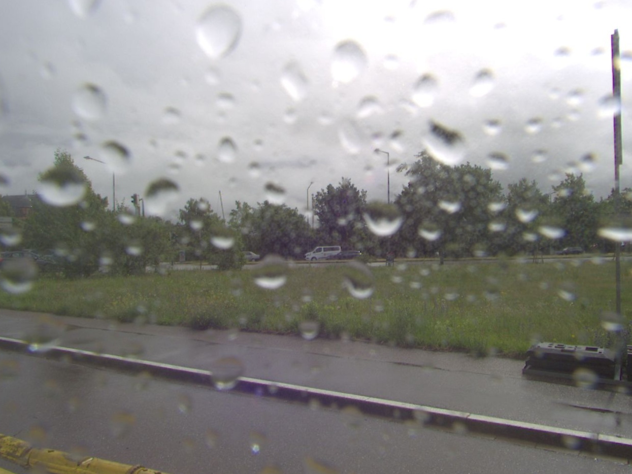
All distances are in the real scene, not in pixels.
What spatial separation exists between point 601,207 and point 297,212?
154 ft

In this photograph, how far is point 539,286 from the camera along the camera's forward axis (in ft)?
63.2

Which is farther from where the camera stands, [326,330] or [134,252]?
[134,252]

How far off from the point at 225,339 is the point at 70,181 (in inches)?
785

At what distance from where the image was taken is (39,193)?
23.8m

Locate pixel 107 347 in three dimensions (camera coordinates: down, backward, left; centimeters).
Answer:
(164, -758, 321)

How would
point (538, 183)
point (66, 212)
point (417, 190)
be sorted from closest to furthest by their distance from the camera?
point (66, 212) → point (417, 190) → point (538, 183)

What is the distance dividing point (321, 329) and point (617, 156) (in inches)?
186

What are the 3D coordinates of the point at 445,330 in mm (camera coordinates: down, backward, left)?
(1310, -7256, -1891)

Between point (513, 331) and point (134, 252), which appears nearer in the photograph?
point (513, 331)

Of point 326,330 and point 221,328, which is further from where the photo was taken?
point 221,328

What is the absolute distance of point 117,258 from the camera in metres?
23.9

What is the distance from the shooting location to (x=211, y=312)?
29.8 ft

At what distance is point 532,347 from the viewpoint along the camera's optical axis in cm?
640

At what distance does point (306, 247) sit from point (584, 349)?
6675 centimetres

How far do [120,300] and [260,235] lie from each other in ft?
180

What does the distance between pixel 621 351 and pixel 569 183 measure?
8430cm

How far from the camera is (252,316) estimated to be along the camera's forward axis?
359 inches

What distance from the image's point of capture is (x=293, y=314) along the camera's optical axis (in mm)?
9741

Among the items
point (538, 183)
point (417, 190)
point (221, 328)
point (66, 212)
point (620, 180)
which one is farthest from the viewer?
point (538, 183)

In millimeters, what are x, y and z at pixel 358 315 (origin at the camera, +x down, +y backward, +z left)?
(1274, -8309, -708)

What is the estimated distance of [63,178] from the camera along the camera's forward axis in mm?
24778

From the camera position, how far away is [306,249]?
7313cm
